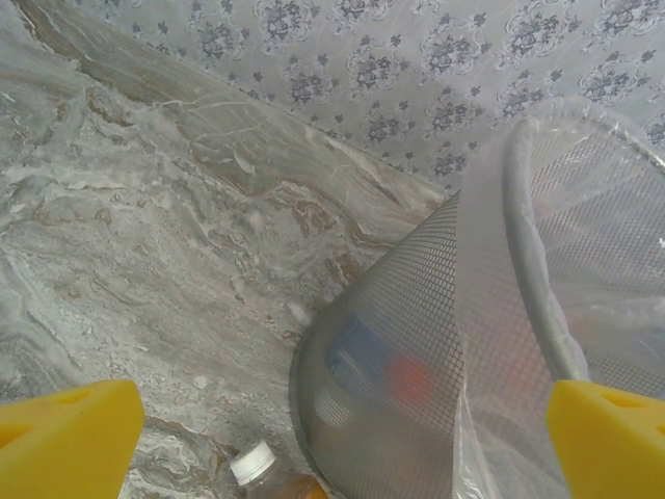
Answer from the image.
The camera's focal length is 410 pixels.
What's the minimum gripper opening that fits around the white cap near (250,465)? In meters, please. 0.018 m.
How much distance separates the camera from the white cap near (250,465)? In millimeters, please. 287 mm.
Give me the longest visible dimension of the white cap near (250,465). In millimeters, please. 29 mm.
